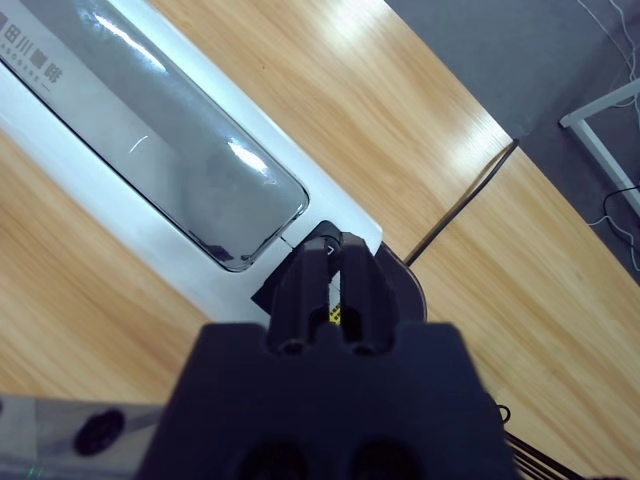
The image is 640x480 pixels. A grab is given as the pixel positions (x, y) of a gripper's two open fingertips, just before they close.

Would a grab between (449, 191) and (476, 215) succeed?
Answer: Yes

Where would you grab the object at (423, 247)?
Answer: [[457, 194], [471, 210]]

